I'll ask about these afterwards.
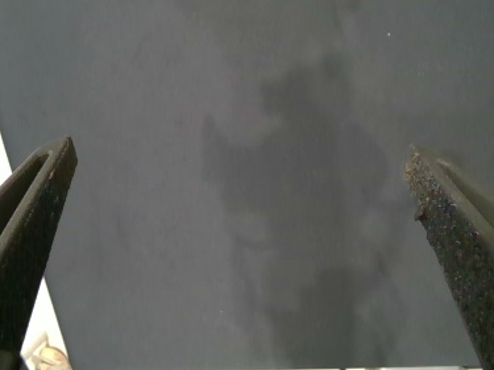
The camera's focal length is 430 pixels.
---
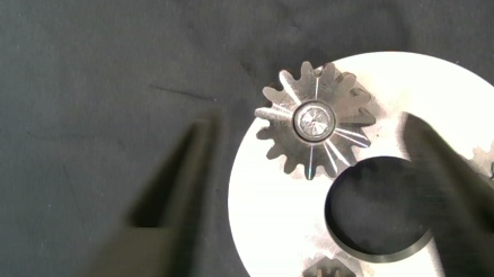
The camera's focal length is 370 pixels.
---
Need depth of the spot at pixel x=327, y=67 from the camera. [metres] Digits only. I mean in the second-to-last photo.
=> 0.300
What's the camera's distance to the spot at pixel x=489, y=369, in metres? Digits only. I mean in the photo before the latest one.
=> 0.093
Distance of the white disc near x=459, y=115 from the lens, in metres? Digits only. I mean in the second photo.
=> 0.141
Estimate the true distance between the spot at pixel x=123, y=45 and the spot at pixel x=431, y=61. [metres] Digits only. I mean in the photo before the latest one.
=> 0.217
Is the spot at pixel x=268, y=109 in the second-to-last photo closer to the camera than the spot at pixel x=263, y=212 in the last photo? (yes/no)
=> no
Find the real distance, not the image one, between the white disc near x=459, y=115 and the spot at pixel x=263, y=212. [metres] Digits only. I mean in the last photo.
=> 0.093
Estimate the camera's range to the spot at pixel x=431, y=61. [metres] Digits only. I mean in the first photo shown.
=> 0.291
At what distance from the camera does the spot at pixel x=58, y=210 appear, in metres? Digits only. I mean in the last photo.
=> 0.190
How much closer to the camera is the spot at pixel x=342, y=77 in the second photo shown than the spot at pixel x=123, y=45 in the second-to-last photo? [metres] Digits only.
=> 0.179
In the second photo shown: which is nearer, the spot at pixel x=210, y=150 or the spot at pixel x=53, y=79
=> spot at pixel x=210, y=150
